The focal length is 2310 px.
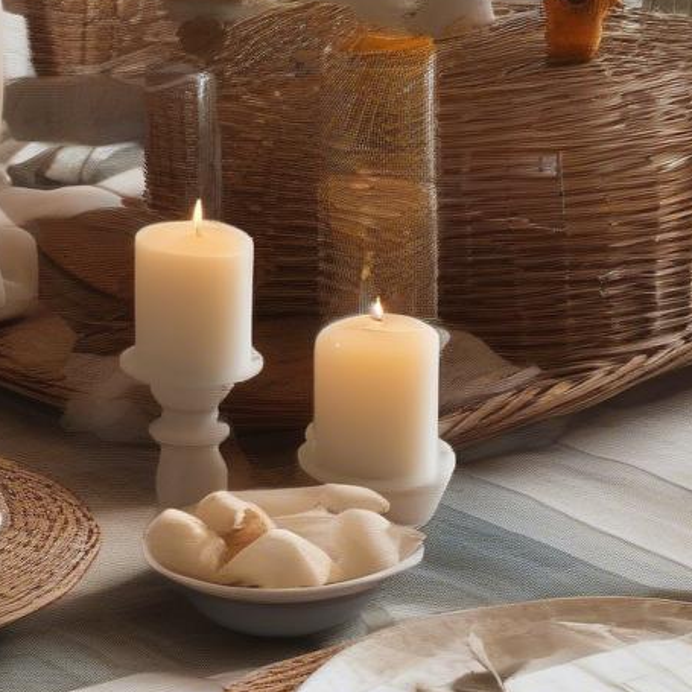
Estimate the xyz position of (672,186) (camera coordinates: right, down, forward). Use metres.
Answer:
(0.17, -0.08, 1.17)

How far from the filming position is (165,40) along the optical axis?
1332 mm

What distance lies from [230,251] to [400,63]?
14 cm

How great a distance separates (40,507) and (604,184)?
1.07ft

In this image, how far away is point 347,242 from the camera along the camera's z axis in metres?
1.09

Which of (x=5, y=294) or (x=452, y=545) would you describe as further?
(x=5, y=294)

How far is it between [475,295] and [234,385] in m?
0.14

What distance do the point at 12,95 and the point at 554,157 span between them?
0.32m

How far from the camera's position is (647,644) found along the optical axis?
0.82m

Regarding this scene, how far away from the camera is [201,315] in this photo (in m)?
1.00

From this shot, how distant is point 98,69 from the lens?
1336mm

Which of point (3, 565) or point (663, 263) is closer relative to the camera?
point (3, 565)

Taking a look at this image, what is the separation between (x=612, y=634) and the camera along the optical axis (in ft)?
2.76

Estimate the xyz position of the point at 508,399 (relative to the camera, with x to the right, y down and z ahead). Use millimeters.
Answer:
(79, 26, 1122)

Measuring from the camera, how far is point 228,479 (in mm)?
1076

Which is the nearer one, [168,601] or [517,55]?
[168,601]

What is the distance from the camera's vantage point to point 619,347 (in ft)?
3.88

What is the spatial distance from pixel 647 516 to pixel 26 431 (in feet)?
1.03

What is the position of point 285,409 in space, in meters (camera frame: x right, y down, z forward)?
(-0.03, 0.03, 1.13)

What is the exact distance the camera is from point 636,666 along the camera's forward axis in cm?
80

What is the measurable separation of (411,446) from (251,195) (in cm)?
25
